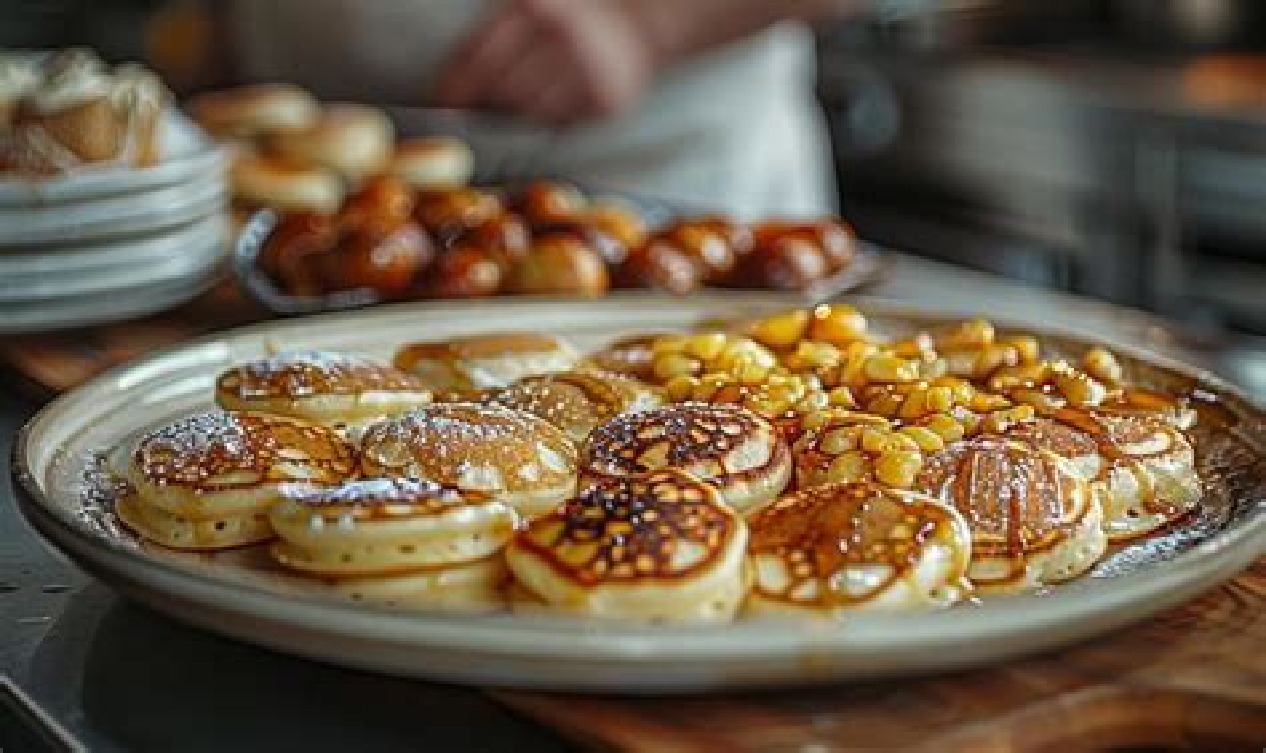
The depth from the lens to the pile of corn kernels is 0.916 m.
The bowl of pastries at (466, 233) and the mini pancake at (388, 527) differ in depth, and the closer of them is the mini pancake.
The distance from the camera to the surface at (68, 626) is 0.848 m.
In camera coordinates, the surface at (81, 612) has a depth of 0.858 m.
